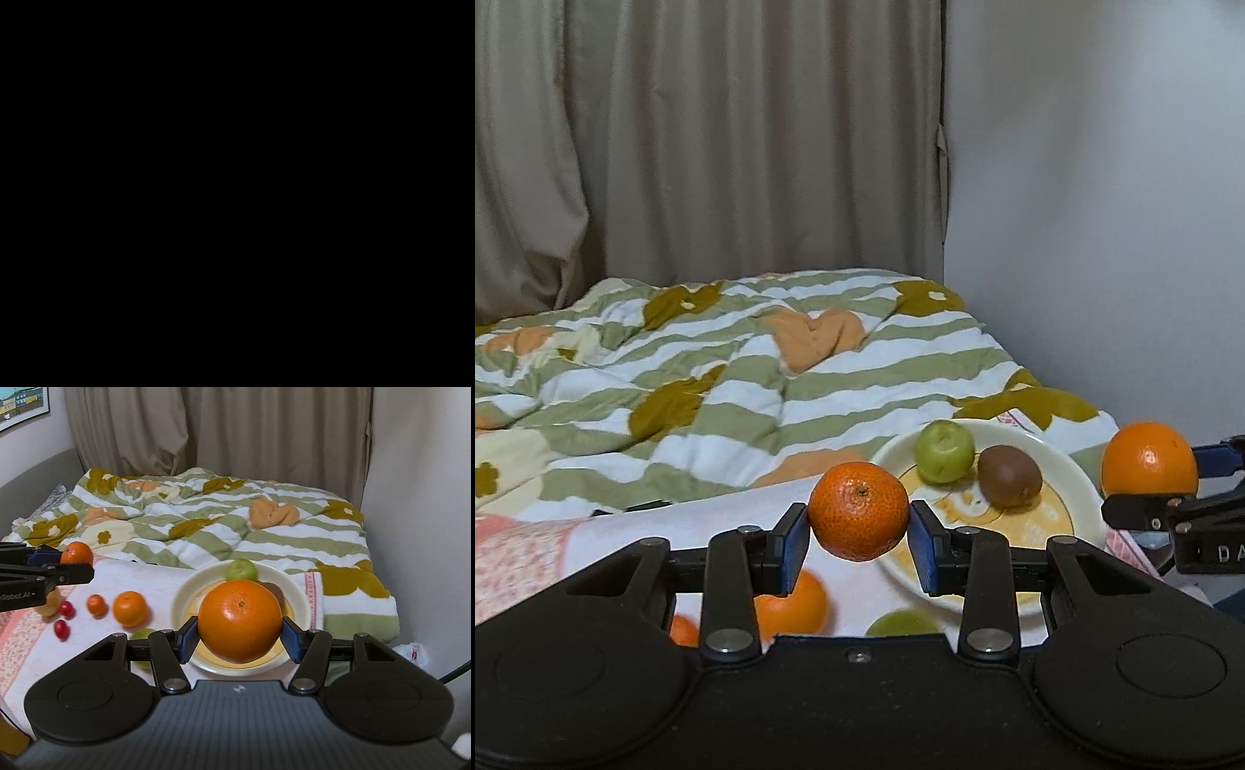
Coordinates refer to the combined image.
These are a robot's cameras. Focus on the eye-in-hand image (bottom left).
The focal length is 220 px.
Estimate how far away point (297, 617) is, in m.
0.304
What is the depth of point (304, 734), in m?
0.038
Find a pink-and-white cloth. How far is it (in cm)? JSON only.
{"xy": [147, 575], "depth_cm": 39.7}
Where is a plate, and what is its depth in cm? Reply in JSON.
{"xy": [183, 599], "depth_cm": 32.7}
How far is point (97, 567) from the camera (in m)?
0.415
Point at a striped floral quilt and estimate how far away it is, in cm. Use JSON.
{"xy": [206, 528], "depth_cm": 75.7}
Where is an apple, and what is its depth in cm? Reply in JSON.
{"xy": [241, 570], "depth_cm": 33.1}
